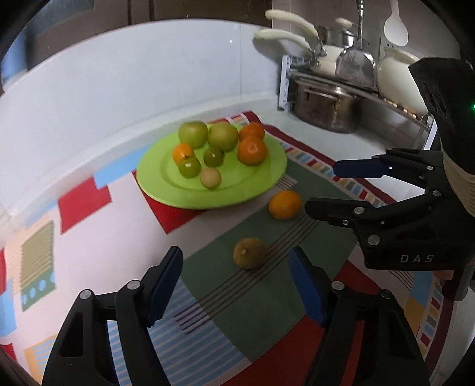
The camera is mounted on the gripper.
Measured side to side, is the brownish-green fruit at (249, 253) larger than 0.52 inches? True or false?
True
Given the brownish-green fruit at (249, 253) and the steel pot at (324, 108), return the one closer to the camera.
The brownish-green fruit
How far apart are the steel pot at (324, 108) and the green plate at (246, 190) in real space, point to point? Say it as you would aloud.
Twelve inches
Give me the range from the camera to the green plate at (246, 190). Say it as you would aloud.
Eight inches
